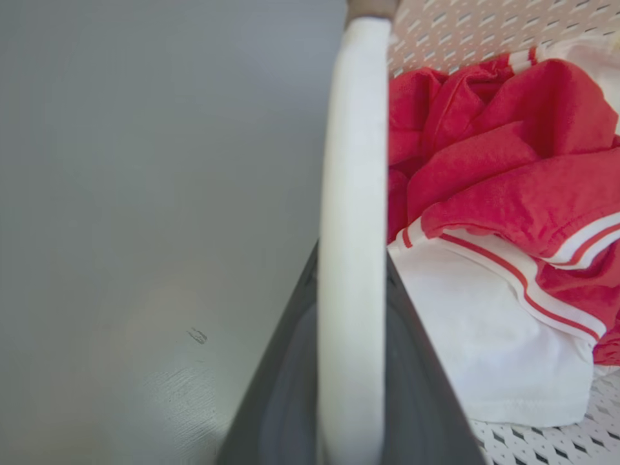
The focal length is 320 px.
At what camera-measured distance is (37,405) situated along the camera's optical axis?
302 millimetres

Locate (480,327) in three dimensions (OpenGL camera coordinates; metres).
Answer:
(0.081, -0.046, -0.143)

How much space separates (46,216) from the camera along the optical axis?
30.1 cm

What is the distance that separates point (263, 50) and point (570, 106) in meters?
0.314

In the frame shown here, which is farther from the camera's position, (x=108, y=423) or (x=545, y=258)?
(x=108, y=423)

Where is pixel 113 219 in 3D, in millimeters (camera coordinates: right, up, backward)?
(-187, 12, -314)

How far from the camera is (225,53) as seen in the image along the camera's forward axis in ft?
1.100

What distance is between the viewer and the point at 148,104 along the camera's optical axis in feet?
1.047

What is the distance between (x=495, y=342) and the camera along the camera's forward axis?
14.3cm

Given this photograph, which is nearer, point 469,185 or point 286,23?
point 469,185

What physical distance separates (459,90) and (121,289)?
13.04 inches

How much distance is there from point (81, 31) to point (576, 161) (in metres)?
0.418

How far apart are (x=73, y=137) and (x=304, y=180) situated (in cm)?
22.5

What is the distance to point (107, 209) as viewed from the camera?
1.025ft

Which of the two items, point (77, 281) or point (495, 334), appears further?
point (77, 281)

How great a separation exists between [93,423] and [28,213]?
0.208 metres

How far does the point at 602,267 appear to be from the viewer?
0.443 ft

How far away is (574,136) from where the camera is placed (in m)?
0.120

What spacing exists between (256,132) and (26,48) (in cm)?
22.5

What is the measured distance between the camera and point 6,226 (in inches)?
11.58

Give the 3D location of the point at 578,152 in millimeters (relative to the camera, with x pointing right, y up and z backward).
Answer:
(117, 35, -122)
